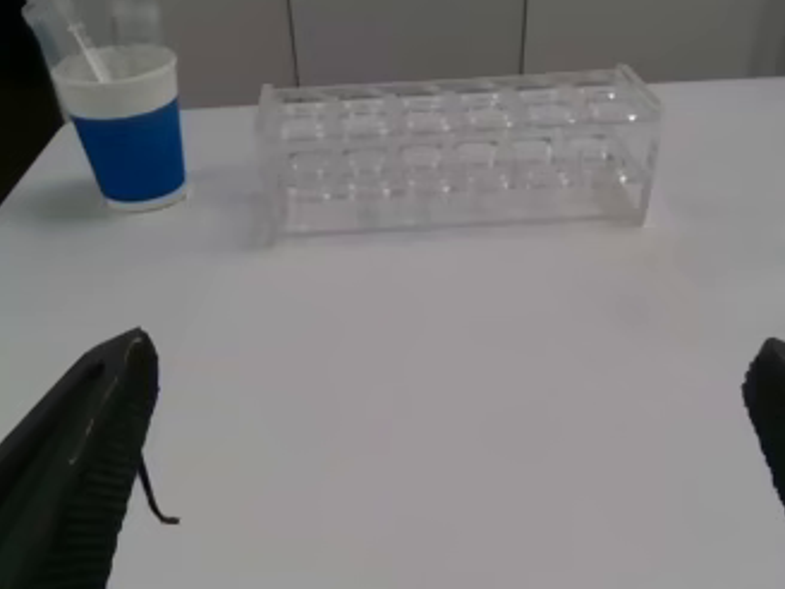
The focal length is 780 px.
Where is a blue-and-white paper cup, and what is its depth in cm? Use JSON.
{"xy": [123, 111], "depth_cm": 47.7}
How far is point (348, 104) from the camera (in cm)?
49.0
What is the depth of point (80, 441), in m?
0.09
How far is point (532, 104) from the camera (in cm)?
49.7
